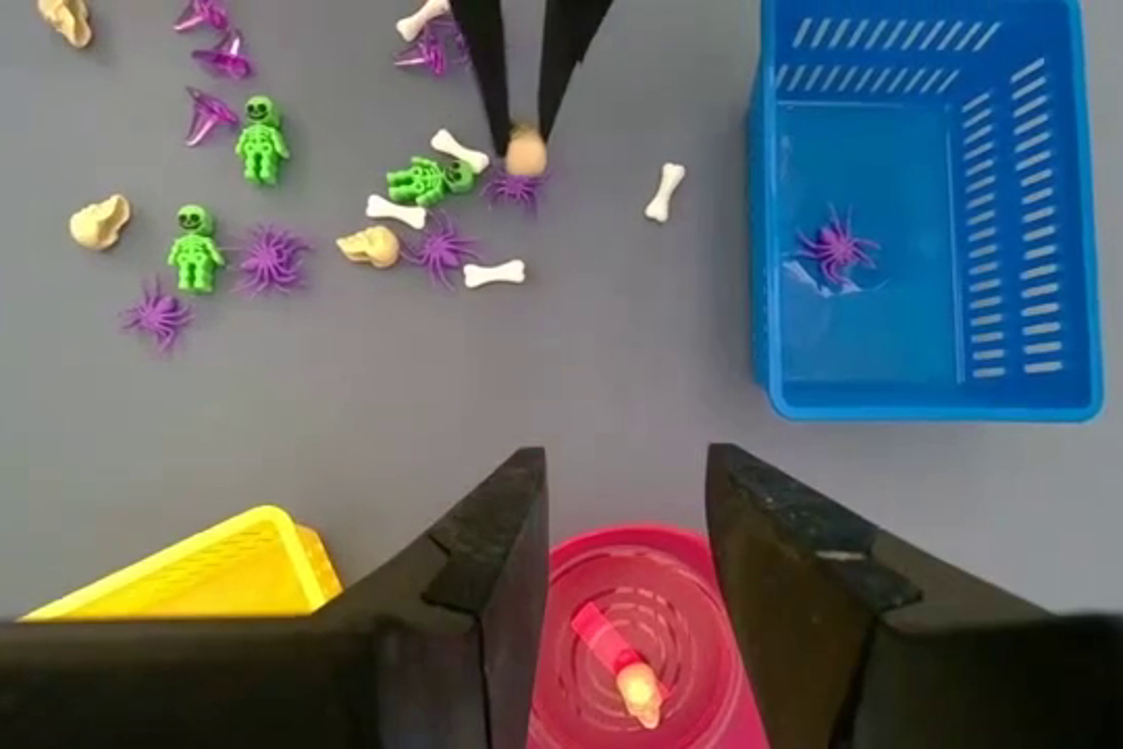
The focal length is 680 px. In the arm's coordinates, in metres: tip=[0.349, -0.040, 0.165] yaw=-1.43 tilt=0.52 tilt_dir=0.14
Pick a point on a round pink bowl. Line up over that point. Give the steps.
Round pink bowl: pixel (637, 646)
Going straight down, the gripper lands at: (584, 482)
Error right in the image ≈ 0.021 m
Error up in the image ≈ -0.065 m
Image right, in the arm's axes = (cos(yaw), sin(yaw)) = (cos(-1.43), sin(-1.43)) = (0.140, -0.990)
Image up, in the arm's axes = (-sin(yaw), cos(yaw)) = (0.990, 0.140)
Move = error right · image right + error up · image up = 0.021 · (0.140, -0.990) + (-0.065) · (0.990, 0.140) = (-0.061, -0.030) m
New position = tip + move = (0.349, -0.040) + (-0.061, -0.030) = (0.288, -0.070) m
Length of the move = √((-0.061)² + (-0.030)²) = 0.068 m
Lined up before moving (within 0.02 m)? 0.068 ≥ 0.02, so no
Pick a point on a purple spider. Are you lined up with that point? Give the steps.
Purple spider: pixel (834, 246)
Going straight down, the gripper lands at: (584, 482)
Error right in the image ≈ 0.104 m
Error up in the image ≈ 0.096 m
Image right, in the arm's axes = (cos(yaw), sin(yaw)) = (cos(-1.43), sin(-1.43)) = (0.140, -0.990)
Image up, in the arm's axes = (-sin(yaw), cos(yaw)) = (0.990, 0.140)
Move = error right · image right + error up · image up = 0.104 · (0.140, -0.990) + 0.096 · (0.990, 0.140) = (0.110, -0.090) m
New position = tip + move = (0.349, -0.040) + (0.110, -0.090) = (0.459, -0.130) m
Length of the move = √(0.110² + (-0.090)²) = 0.142 m
Lined up (within 0.02 m)? 0.142 ≥ 0.02, so no
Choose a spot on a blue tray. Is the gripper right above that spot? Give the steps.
Blue tray: pixel (928, 209)
Going straight down, the gripper lands at: (584, 482)
Error right in the image ≈ 0.145 m
Error up in the image ≈ 0.114 m
Image right, in the arm's axes = (cos(yaw), sin(yaw)) = (cos(-1.43), sin(-1.43)) = (0.140, -0.990)
Image up, in the arm's axes = (-sin(yaw), cos(yaw)) = (0.990, 0.140)
Move = error right · image right + error up · image up = 0.145 · (0.140, -0.990) + 0.114 · (0.990, 0.140) = (0.133, -0.128) m
New position = tip + move = (0.349, -0.040) + (0.133, -0.128) = (0.482, -0.168) m
Length of the move = √(0.133² + (-0.128)²) = 0.185 m
Lined up (within 0.02 m)? 0.185 ≥ 0.02, so no
